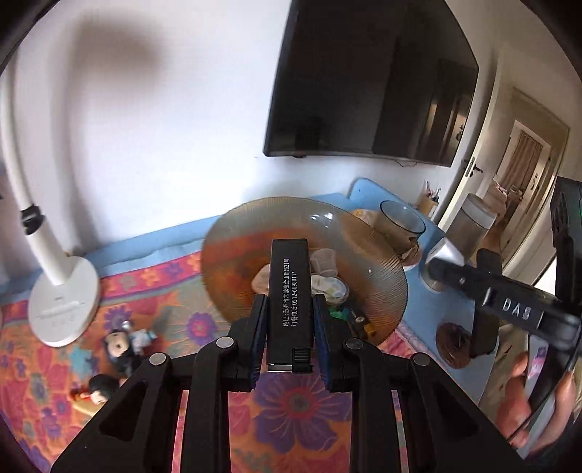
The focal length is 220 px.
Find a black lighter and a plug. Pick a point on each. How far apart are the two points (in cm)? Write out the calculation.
Black lighter: at (290, 287), depth ≈ 12.0 cm
Plug: at (445, 251), depth ≈ 15.2 cm
Difference across the image ≈ 13.0 cm
Depth difference = 15.2 − 12.0 = 3.2 cm
Total distance = √(difference across the image² + depth difference²) = √(13.0² + 3.2²) = 13.4 cm
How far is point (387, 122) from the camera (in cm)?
38.5
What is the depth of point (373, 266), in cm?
33.6
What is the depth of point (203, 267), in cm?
23.3
